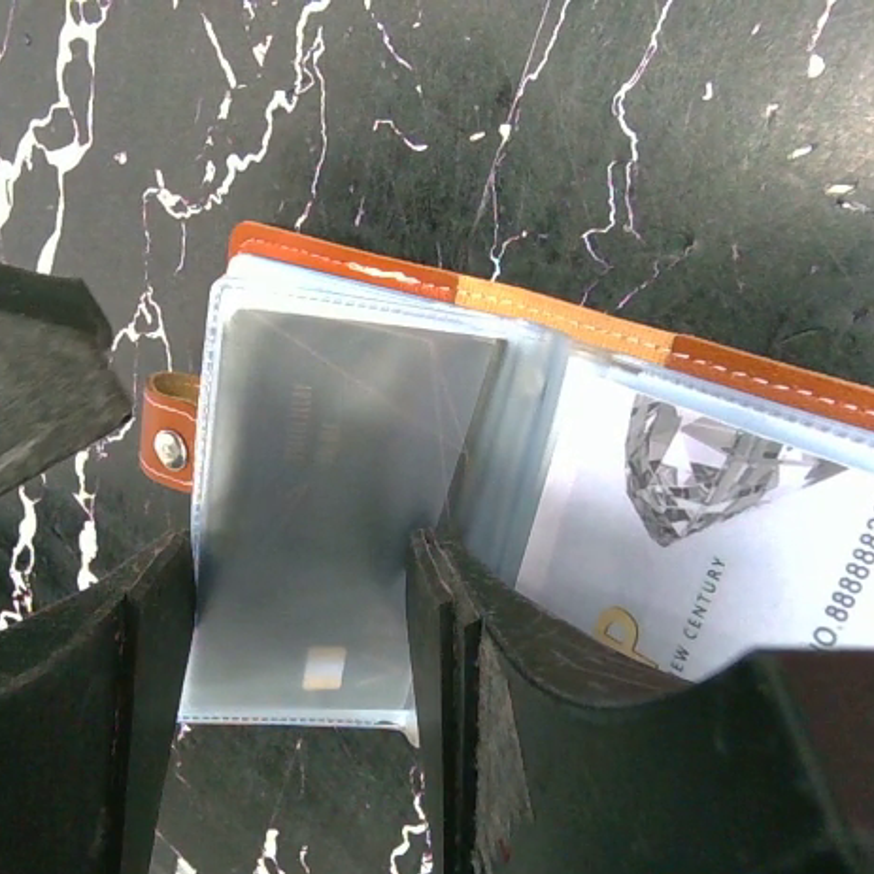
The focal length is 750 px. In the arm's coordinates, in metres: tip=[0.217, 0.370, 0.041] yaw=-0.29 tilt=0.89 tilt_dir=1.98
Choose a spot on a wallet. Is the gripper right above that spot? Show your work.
Wallet: pixel (705, 501)
Going straight down, the gripper lands at: (302, 543)
Offset right in the picture ≈ 0.071 m
Offset up in the picture ≈ 0.019 m
Picture right, in the arm's axes = (cos(yaw), sin(yaw)) = (cos(-0.29), sin(-0.29)) = (0.958, -0.286)
Picture up, in the arm's axes = (-sin(yaw), cos(yaw)) = (0.286, 0.958)
Move = offset right · picture right + offset up · picture up = 0.071 · (0.958, -0.286) + 0.019 · (0.286, 0.958) = (0.073, -0.002) m
New position = tip + move = (0.217, 0.370) + (0.073, -0.002) = (0.290, 0.368) m
Length of the move = √(0.073² + (-0.002)²) = 0.073 m
Lined up (within 0.02 m)? 0.073 ≥ 0.02, so no
